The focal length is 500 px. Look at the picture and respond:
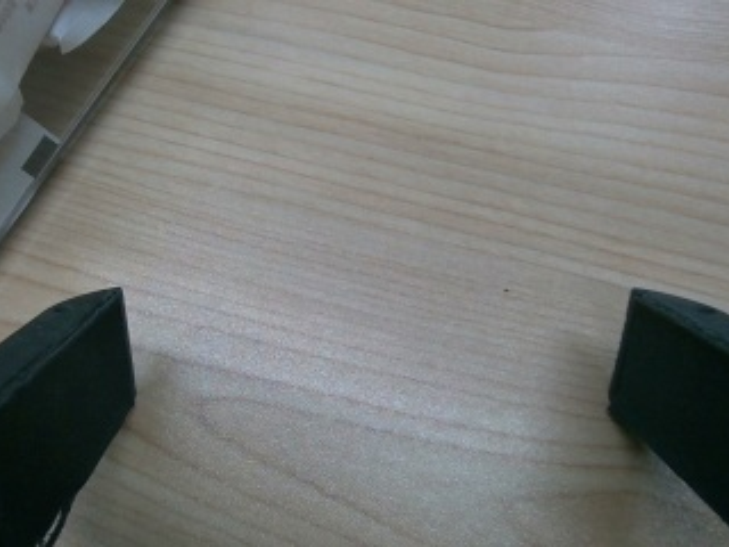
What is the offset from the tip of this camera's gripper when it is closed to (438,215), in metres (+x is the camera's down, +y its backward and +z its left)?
(-0.020, -0.002, -0.016)

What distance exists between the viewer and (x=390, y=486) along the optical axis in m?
0.089

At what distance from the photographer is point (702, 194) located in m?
0.120

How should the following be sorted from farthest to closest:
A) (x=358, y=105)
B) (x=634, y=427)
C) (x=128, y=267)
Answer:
(x=358, y=105) → (x=128, y=267) → (x=634, y=427)

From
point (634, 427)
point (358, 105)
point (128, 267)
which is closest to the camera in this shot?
point (634, 427)

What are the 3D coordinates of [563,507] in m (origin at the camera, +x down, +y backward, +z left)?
(0.041, -0.089, -0.035)

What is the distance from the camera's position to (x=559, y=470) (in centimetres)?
9.2

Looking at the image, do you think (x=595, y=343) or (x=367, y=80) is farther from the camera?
(x=367, y=80)

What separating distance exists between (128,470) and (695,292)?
11.9 cm

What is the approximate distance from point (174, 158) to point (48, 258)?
0.037m

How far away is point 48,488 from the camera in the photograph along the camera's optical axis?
0.059m

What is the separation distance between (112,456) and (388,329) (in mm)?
58

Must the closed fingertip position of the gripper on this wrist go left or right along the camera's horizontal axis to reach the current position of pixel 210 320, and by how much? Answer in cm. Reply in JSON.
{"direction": "left", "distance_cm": 3.2}

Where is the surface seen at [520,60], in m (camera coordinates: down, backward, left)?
(-0.058, -0.138, -0.042)

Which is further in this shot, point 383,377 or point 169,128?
point 169,128

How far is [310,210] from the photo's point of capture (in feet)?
0.372

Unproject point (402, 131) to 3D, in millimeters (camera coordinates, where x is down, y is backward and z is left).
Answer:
(-36, -125, -9)

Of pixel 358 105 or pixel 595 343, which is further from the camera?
pixel 358 105

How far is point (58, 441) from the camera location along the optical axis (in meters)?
0.060

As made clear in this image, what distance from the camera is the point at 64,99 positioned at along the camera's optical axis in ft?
0.397

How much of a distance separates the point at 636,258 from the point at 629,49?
0.067m

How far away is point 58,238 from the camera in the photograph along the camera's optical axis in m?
0.108

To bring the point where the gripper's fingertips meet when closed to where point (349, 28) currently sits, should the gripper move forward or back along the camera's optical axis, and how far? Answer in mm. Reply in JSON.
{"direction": "forward", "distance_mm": 28}

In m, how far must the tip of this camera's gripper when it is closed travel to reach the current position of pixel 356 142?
0.040

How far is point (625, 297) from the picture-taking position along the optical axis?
10.7 cm
